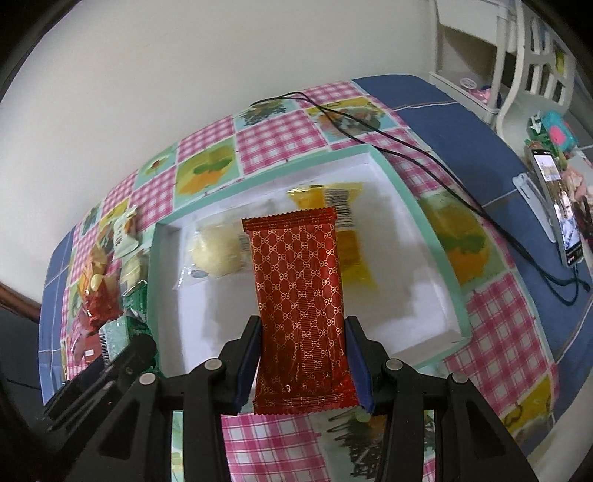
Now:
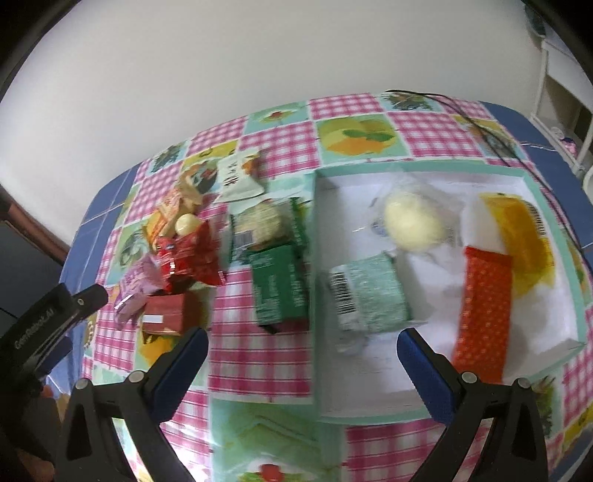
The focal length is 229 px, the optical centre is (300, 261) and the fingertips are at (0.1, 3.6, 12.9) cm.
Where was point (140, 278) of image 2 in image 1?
[78, 326]
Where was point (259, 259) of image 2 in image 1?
[128, 302]
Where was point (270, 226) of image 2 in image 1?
[135, 275]
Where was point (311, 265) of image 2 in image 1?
[147, 302]
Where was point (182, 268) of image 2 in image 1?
[94, 316]
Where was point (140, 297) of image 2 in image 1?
[82, 339]
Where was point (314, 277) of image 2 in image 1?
[150, 311]
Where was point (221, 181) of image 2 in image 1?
[114, 242]
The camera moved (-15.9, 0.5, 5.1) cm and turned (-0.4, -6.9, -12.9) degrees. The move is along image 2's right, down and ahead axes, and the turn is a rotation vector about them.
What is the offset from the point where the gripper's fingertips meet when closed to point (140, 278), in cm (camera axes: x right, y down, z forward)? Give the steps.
Match in image 1: (78, 326)
Lens distortion: too large to triangulate
Depth by eye ≈ 21.5 cm
Right of the camera ≈ -18.4 cm
Down from the camera ≈ 2.0 cm
From the fingertips = (right, down, depth) - fingertips = (-18.4, 2.0, 21.5) - (0.1, 3.6, 12.9) = (-18.5, -1.6, 8.6) cm
Between the fingers? no
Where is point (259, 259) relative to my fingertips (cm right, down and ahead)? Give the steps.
Match in image 1: (128, 302)
Lens distortion: too large to triangulate
Depth by eye ≈ 20.0 cm
Right of the camera = (x - centre x) * depth / focal length = (259 - 300) * 20.0 / 229 = -3.6 cm
Down from the camera = (y - centre y) * depth / focal length = (259 - 261) * 20.0 / 229 = -0.2 cm
From the fingertips = (right, down, depth) - fingertips = (-3.6, -0.2, 20.0) - (0.1, 3.6, 12.9) = (-3.7, -3.8, 7.1) cm
Between the fingers? no
